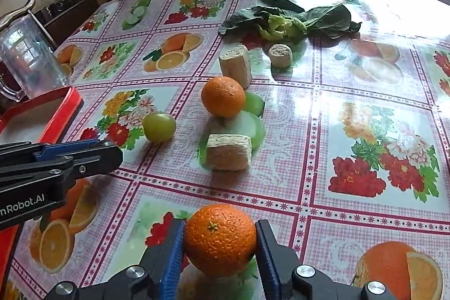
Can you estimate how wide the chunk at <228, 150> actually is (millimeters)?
29 millimeters
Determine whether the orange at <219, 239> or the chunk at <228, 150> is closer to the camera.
the orange
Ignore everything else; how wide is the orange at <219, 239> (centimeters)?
3.3 centimeters
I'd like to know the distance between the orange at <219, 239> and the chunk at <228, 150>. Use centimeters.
6.6 centimeters
